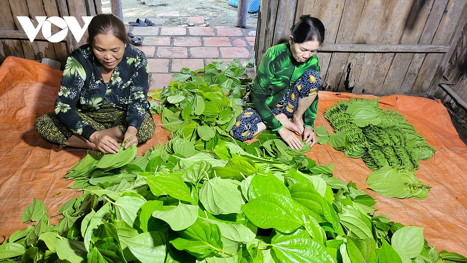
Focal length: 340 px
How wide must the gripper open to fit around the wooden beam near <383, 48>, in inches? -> 1.9 in
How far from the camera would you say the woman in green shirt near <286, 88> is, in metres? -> 1.807 m
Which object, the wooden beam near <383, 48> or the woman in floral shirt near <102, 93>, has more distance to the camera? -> The wooden beam
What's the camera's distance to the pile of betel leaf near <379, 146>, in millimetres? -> 1764 mm
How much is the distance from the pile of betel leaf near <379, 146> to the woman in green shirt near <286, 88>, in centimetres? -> 56.1 cm
